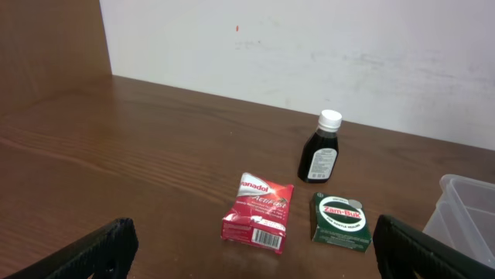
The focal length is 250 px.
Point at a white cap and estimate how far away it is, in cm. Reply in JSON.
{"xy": [330, 117], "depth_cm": 33.5}
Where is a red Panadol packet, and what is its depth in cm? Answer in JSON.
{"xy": [255, 219], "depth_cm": 26.7}
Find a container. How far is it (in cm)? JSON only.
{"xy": [461, 223], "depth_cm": 20.9}
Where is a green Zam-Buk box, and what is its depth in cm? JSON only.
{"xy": [339, 225], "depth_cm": 28.7}
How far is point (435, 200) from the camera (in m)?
0.384
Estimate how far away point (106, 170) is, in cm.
36.5
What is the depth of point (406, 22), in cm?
47.2
